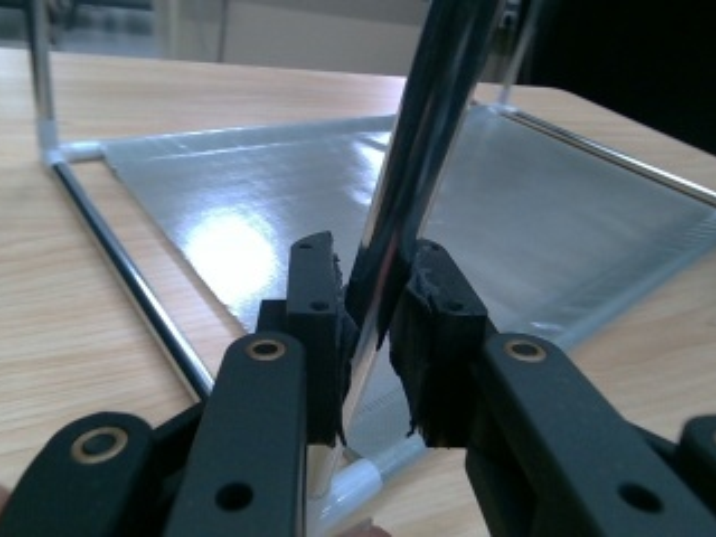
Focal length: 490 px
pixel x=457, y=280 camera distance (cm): 8.9
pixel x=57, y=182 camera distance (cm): 26.5
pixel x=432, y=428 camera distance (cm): 8.6
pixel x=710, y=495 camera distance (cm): 5.8
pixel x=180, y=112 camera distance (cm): 38.8
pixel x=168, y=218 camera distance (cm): 25.9
